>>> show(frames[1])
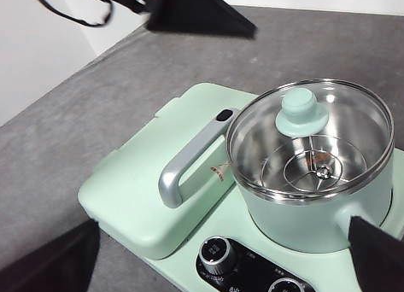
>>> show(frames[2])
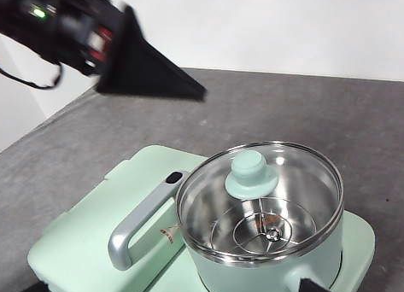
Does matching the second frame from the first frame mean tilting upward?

Yes

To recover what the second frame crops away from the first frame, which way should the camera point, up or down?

Down

